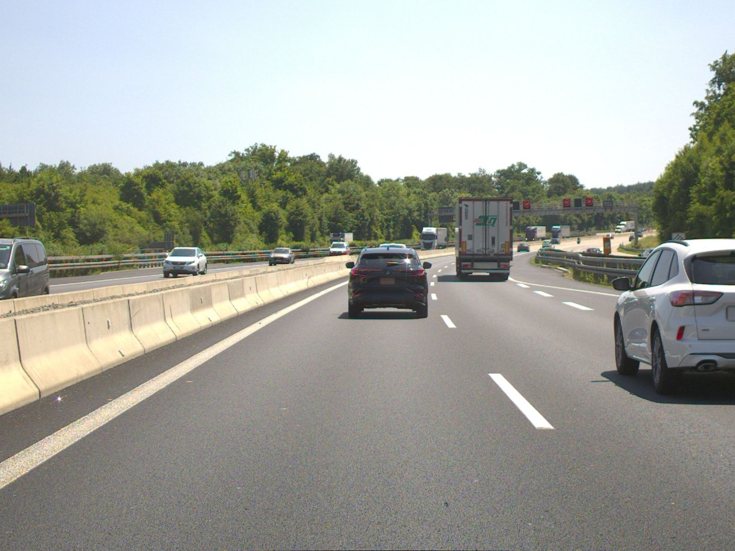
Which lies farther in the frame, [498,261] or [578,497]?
[498,261]

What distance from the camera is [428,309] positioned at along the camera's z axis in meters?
34.7

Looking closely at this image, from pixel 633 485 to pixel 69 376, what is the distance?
8227mm

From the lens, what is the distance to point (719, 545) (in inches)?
318

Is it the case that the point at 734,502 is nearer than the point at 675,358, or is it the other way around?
the point at 734,502

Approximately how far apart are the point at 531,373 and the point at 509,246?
55.4 m

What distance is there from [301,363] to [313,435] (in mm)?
7868

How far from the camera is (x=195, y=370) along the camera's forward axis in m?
19.6

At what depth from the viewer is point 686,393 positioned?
1516 cm

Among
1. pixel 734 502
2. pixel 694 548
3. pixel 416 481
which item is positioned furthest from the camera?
pixel 416 481

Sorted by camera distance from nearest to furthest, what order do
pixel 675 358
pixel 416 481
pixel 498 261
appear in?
pixel 416 481
pixel 675 358
pixel 498 261

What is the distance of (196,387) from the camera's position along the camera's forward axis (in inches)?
682

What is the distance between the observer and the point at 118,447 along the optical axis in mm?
11990

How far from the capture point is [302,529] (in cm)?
859

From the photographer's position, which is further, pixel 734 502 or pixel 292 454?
pixel 292 454

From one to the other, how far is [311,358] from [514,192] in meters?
53.1

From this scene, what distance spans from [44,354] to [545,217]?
5964cm

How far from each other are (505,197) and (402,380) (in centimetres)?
5648

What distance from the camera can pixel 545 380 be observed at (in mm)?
18506

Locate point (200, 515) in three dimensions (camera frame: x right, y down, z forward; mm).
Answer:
(-958, 1364, 9010)

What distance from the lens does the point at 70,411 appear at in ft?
48.2

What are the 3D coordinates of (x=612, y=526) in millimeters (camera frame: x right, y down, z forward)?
(1351, 1377, 8688)

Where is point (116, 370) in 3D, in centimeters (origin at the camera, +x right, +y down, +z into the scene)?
(-308, 116, 1934)
